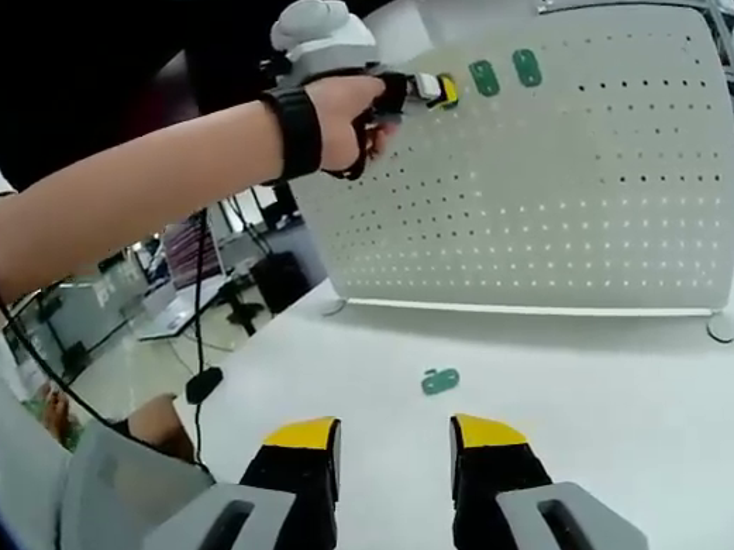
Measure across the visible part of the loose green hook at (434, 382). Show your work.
Real size ≈ 4.3 cm
Edge pixels: (421, 382), (458, 382)
Apparent size = 458 - 421 = 37 px
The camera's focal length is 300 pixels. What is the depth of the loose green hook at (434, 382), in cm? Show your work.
Distance = focal length · real size / apparent size = 300 · 4.3 / 37 = 34.9 cm
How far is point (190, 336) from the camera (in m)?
3.07
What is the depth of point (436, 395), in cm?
32.4
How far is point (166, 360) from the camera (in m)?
2.65
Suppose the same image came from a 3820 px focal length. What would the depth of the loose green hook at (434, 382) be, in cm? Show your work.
Distance = focal length · real size / apparent size = 3820 · 4.3 / 37 = 443.9 cm
